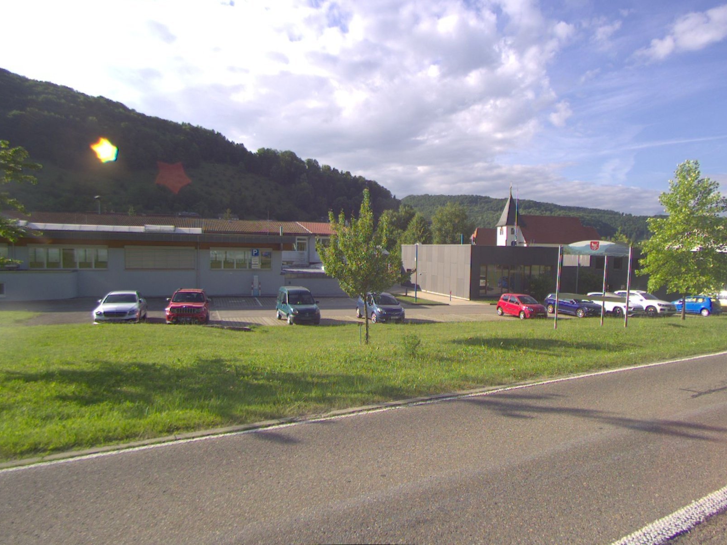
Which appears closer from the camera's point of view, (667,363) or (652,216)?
(667,363)

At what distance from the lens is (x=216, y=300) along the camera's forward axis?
32191 millimetres

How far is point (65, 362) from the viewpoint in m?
8.88

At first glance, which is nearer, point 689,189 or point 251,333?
point 251,333

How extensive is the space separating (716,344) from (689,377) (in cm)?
503

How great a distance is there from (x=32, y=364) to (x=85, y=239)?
28.4m

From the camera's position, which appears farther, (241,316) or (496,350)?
(241,316)

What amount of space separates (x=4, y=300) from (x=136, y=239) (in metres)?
8.84

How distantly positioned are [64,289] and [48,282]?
41.0 inches

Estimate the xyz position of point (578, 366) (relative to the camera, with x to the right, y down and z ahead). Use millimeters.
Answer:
(3652, 1539, 7577)

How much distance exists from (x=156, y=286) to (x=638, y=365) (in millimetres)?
33989

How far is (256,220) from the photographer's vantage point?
194 ft

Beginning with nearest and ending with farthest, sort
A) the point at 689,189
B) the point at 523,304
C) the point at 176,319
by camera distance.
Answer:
the point at 176,319 < the point at 689,189 < the point at 523,304

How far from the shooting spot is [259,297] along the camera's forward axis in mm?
34588

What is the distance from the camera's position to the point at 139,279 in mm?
34044

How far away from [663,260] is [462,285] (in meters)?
18.8

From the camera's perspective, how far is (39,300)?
28910 mm

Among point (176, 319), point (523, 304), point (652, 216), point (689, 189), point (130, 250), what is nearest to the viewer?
point (176, 319)

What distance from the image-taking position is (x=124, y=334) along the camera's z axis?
13.5m

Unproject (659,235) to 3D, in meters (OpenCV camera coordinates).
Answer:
(15.97, -1.95, 24.10)

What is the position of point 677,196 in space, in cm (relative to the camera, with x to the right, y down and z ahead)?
(1622, -376, 2310)

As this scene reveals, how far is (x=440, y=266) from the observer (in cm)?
4616

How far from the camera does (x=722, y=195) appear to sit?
22237mm
